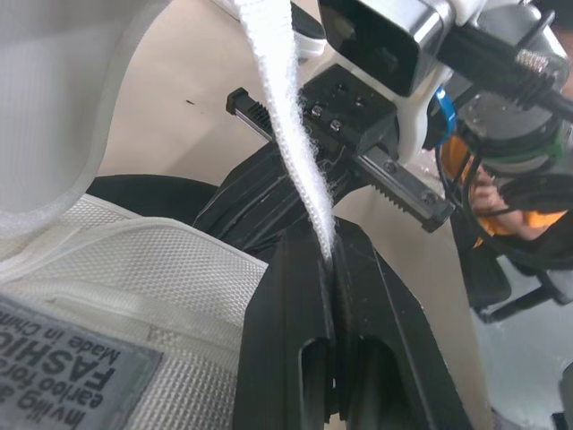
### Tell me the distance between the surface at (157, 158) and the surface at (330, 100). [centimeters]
Roughly 11.3 cm.

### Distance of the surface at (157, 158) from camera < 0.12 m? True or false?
False

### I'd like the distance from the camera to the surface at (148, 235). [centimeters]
The camera is 10.4 cm from the surface at (148, 235).

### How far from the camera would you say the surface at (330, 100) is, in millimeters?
Approximately 143 mm.

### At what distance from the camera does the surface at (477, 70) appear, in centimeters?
The depth is 10.6 cm.

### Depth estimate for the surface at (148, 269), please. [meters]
Its depth is about 0.095 m.

